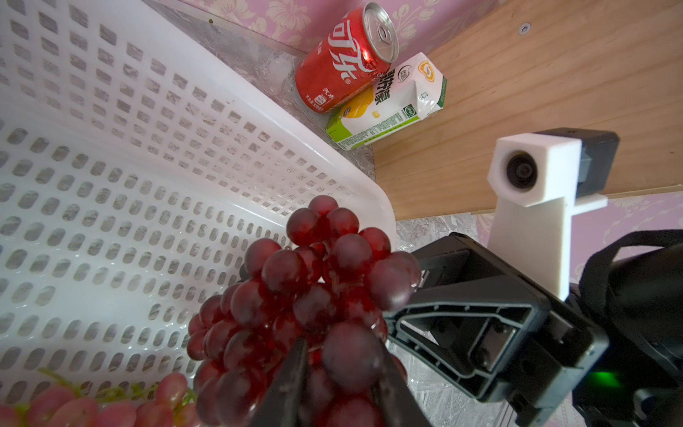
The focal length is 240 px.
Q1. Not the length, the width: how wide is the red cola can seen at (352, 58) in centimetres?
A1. 6.0 cm

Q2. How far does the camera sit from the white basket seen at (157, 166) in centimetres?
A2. Close to 19.0 cm.

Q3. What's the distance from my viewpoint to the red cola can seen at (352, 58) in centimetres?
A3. The depth is 23.4 cm.

